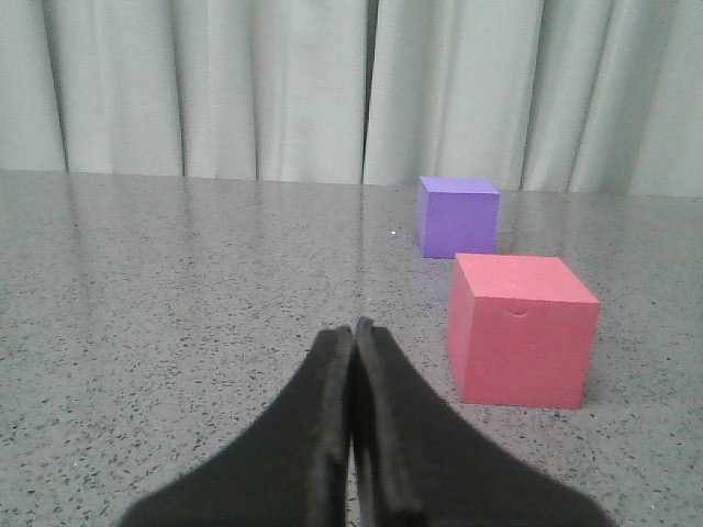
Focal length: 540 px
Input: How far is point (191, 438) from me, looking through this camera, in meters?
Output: 0.244
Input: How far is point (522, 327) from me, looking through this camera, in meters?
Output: 0.261
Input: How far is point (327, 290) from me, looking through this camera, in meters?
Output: 0.400
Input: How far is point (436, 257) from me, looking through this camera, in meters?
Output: 0.471
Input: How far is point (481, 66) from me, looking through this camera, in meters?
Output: 0.675
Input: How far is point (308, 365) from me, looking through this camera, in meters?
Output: 0.102
